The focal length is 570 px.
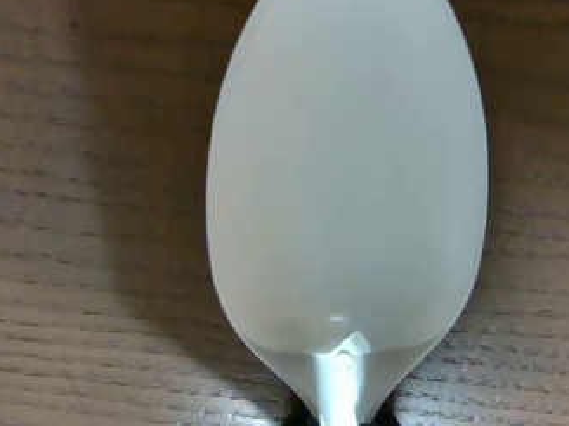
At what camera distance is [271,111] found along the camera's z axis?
0.230 ft

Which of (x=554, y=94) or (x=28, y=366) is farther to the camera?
(x=28, y=366)

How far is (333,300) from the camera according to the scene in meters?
0.08

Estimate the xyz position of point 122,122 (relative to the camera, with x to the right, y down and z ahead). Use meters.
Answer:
(-0.021, -0.012, 0.076)

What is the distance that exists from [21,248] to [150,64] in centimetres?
3.4

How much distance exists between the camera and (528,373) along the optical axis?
0.09 m

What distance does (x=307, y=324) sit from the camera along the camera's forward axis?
0.08 meters

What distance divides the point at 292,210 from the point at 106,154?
2.6 cm

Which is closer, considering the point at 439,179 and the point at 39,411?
the point at 439,179

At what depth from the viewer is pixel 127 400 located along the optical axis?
95 millimetres

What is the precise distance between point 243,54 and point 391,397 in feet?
0.19

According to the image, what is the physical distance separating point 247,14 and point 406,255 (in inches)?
1.44

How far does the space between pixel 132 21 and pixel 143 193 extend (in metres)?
0.02

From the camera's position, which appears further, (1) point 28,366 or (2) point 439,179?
(1) point 28,366

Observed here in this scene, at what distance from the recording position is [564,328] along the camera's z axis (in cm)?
8.3

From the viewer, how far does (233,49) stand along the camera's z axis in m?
0.07

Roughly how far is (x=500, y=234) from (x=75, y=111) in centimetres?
6.0

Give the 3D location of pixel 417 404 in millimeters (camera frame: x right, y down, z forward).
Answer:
(22, 32, 91)

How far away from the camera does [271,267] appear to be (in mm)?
77

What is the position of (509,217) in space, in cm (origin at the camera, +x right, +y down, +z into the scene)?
(3.2, 0.1, 7.7)

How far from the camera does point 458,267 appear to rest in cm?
7.6
